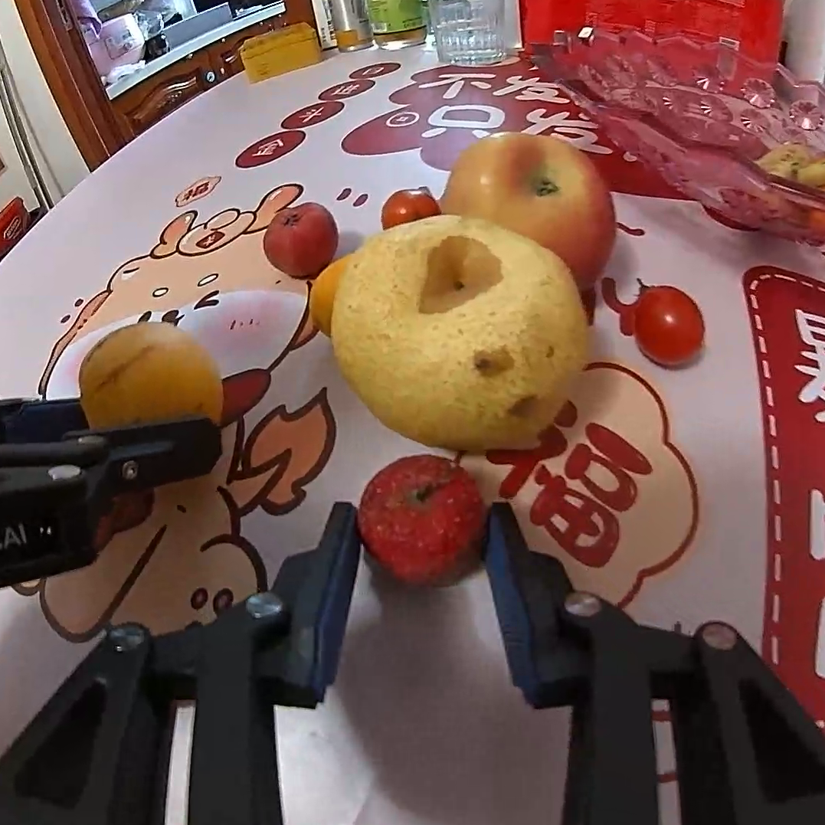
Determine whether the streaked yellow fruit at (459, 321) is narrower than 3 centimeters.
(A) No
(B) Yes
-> A
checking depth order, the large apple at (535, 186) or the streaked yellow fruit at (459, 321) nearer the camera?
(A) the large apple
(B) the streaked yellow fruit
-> B
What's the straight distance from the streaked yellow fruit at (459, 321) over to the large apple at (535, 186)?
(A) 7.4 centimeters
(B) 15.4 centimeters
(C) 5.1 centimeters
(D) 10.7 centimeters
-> A
